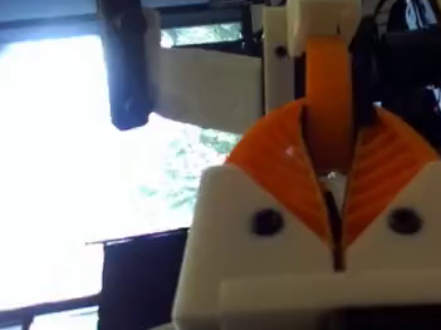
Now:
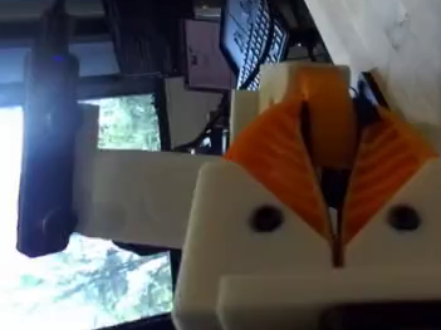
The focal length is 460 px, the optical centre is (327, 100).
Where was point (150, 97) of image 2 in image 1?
[237, 25]
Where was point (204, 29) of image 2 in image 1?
out of view
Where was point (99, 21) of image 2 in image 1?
out of view
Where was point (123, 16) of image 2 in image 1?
out of view
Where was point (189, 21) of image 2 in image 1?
out of view
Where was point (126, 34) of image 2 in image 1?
out of view
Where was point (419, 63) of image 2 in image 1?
out of view
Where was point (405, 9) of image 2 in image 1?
out of view
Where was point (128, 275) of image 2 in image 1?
hidden
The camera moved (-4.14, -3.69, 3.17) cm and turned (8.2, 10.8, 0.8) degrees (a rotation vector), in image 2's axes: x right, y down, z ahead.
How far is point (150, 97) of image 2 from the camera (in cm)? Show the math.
Match in image 1: (237, 25)
Lens distortion: small
Corrected for the turn = (237, 25) rotated by (-8.2, -10.8, -0.8) degrees = (143, 91)
Disparity in x = 143 - 150 = -7 px, too small to triangulate
Depth: about 263.8 cm
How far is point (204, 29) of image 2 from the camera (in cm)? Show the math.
Match in image 1: out of view, so can't triangulate
Depth: about 172.2 cm
